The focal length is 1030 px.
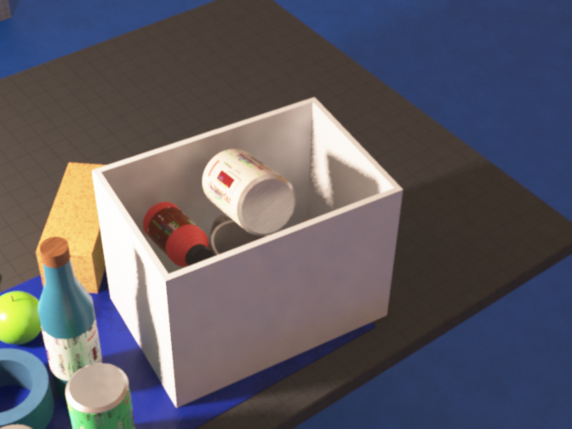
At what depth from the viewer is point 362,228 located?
1.197m

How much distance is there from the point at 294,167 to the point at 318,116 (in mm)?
92

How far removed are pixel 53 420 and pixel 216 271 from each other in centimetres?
28.5

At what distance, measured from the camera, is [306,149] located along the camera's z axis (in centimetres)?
135.8

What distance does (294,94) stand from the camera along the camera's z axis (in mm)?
1686

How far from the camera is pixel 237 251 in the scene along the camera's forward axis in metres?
1.112

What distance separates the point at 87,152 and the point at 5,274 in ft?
0.864

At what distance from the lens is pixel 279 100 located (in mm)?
1675

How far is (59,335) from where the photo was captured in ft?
3.779

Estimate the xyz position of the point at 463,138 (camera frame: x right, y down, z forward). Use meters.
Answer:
(0.452, -0.194, 2.617)

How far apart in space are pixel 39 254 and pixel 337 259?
388mm

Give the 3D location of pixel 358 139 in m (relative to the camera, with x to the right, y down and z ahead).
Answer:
(0.113, -0.117, 1.606)

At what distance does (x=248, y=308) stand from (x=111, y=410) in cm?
19.5

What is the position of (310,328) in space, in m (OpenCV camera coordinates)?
(0.030, 0.140, 1.269)

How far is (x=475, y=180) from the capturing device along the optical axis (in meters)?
1.541

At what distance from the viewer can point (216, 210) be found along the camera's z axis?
1343 millimetres

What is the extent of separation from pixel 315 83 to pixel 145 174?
544mm

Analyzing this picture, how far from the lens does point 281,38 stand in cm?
180.4
